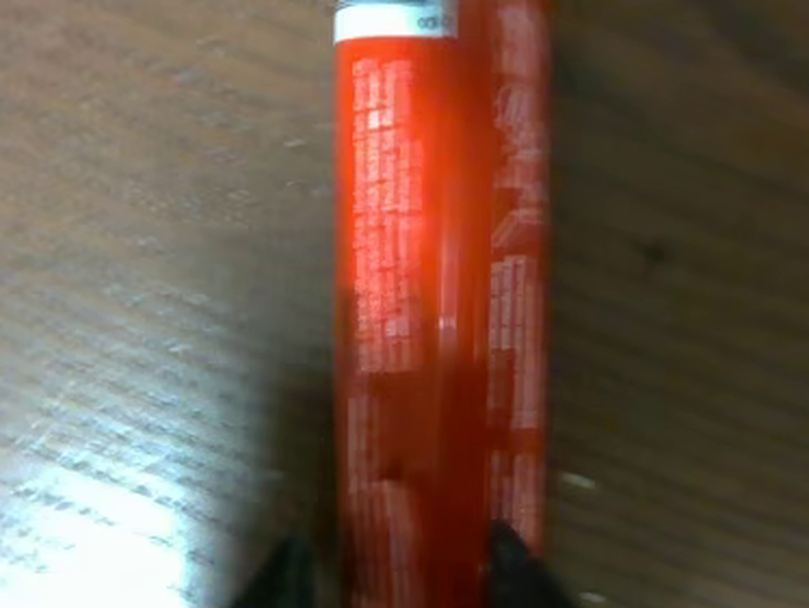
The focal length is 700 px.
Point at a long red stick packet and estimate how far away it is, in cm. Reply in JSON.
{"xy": [442, 46], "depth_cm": 9.1}
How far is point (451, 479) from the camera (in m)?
0.092
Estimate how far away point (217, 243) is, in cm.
10.1
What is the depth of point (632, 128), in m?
0.103
